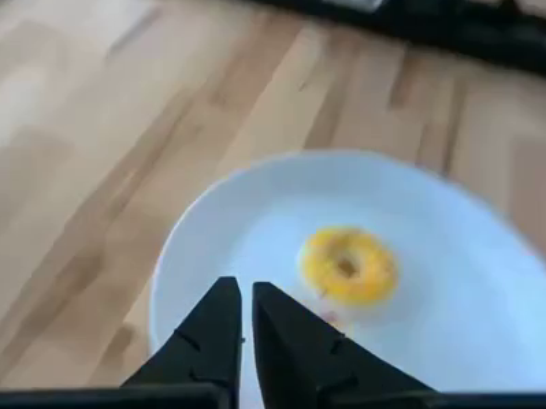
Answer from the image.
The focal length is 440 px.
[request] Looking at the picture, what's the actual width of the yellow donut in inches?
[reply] 1.9 inches
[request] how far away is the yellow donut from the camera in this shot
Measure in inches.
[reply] 8.9 inches
